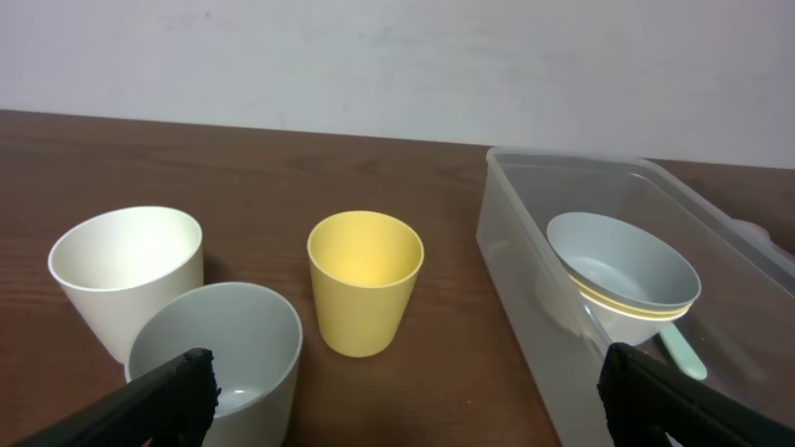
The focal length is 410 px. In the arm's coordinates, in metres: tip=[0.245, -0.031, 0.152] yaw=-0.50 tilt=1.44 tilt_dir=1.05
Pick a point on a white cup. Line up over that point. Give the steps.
White cup: pixel (126, 273)
Going straight down, the gripper lands: below the image
Offset right in the image ≈ -0.167 m
Offset up in the image ≈ 0.143 m
Image right, in the arm's axes = (cos(yaw), sin(yaw)) = (cos(-0.50), sin(-0.50)) = (0.878, -0.479)
Image up, in the arm's axes = (-sin(yaw), cos(yaw)) = (0.479, 0.878)
Move = offset right * image right + offset up * image up = -0.167 * (0.878, -0.479) + 0.143 * (0.479, 0.878) = (-0.078, 0.206) m
New position = tip + move = (0.245, -0.031) + (-0.078, 0.206) = (0.167, 0.175) m
Distance to move = sqrt((-0.078)^2 + 0.206^2) = 0.220 m
Lined up to begin with (within 0.02 m)? 0.220 >= 0.02, so no
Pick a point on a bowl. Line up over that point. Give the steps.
Bowl: pixel (621, 266)
Going straight down, the gripper lands: below the image
Offset right in the image ≈ 0.224 m
Offset up in the image ≈ 0.225 m
Image right, in the arm's axes = (cos(yaw), sin(yaw)) = (cos(-0.50), sin(-0.50)) = (0.878, -0.479)
Image up, in the arm's axes = (-sin(yaw), cos(yaw)) = (0.479, 0.878)
Move = offset right * image right + offset up * image up = 0.224 * (0.878, -0.479) + 0.225 * (0.479, 0.878) = (0.304, 0.090) m
New position = tip + move = (0.245, -0.031) + (0.304, 0.090) = (0.549, 0.059) m
Distance to move = sqrt(0.304^2 + 0.090^2) = 0.317 m
Lined up to begin with (within 0.02 m)? 0.317 >= 0.02, so no
